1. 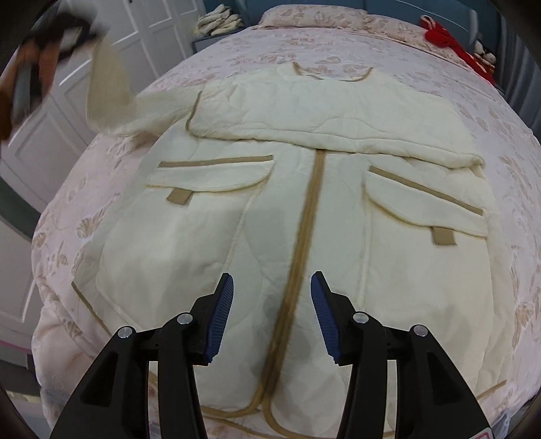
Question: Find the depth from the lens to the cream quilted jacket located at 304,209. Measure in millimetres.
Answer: 182 millimeters

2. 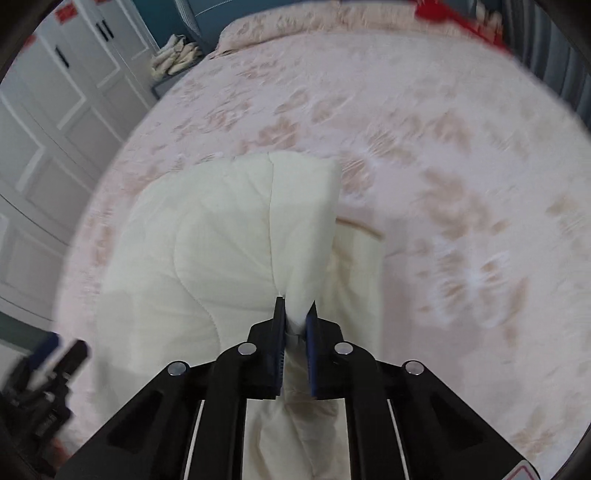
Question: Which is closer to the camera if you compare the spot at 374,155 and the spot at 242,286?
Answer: The spot at 242,286

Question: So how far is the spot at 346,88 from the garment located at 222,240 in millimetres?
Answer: 424 millimeters

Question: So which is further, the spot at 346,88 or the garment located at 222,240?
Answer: The spot at 346,88

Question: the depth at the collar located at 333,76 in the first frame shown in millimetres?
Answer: 366 millimeters

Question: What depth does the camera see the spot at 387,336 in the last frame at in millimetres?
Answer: 186 millimeters

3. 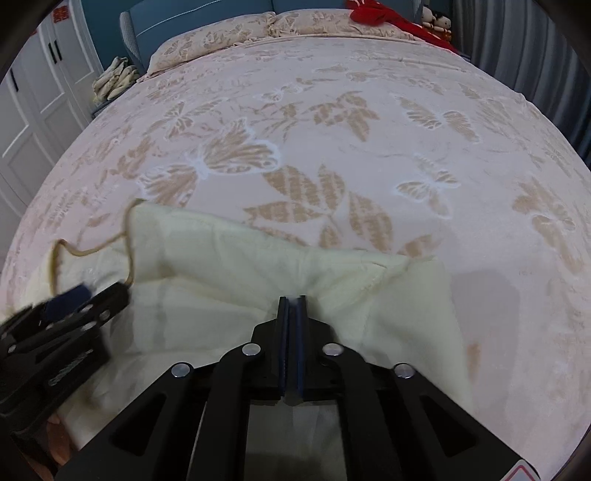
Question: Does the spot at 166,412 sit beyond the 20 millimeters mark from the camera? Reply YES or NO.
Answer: YES

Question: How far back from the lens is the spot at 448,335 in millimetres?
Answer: 89 millimeters

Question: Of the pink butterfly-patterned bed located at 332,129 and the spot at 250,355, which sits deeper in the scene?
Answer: The pink butterfly-patterned bed located at 332,129

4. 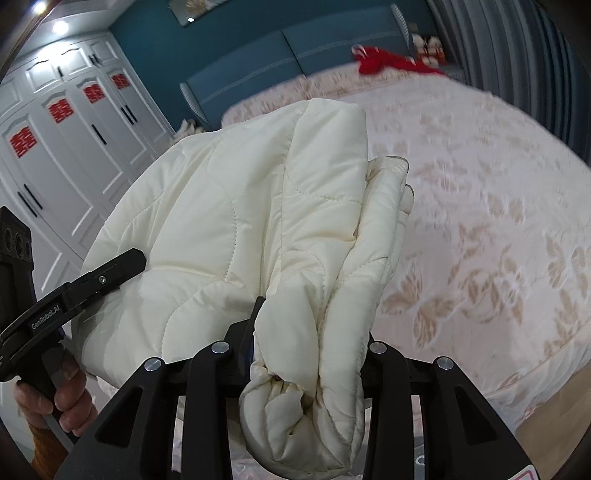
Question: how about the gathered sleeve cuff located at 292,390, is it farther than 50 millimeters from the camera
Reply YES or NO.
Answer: YES

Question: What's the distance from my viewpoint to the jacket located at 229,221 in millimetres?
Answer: 126 millimeters

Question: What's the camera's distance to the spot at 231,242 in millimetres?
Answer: 124 millimeters

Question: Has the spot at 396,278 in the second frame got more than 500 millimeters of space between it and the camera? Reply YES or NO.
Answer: NO

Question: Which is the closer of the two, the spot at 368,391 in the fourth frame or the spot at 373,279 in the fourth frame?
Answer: The spot at 368,391 in the fourth frame

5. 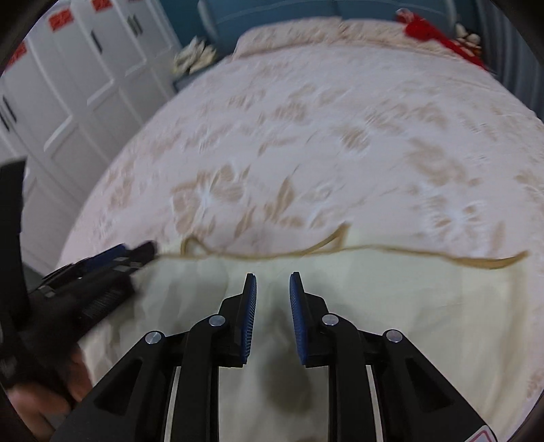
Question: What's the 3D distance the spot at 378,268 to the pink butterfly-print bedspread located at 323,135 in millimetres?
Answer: 223 millimeters

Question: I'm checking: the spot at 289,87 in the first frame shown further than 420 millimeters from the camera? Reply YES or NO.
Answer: NO

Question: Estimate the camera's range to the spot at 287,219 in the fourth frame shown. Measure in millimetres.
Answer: 120 millimeters

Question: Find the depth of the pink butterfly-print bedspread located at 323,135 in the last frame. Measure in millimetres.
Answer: 299 millimeters

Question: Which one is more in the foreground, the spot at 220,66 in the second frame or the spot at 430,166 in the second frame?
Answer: The spot at 430,166 in the second frame

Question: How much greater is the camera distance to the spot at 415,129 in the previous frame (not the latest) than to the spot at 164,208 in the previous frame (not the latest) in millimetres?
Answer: 438 millimeters

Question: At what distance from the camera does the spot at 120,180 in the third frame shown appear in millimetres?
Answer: 218 millimeters

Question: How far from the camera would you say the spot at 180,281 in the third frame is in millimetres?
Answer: 128 millimeters

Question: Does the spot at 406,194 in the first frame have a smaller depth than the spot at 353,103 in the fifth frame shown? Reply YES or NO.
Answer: YES

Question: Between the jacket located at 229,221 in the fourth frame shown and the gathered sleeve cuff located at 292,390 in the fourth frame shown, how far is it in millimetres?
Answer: 94 millimeters

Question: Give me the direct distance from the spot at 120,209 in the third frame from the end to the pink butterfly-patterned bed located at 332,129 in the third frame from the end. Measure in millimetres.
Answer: 234 millimeters

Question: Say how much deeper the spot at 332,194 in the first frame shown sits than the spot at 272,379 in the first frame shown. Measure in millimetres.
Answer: 66 millimeters

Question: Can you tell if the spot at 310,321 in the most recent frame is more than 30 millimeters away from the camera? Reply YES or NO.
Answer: YES

